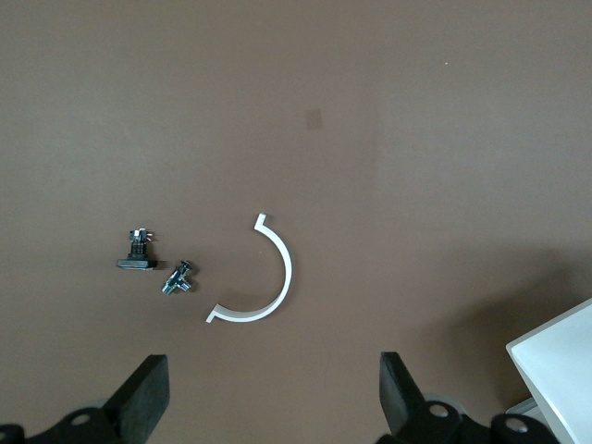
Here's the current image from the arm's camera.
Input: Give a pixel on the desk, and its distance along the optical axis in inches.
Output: (416, 138), 21.4 inches
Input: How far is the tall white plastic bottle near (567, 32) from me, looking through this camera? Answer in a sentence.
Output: I can't answer that: there isn't a tall white plastic bottle in the photo.
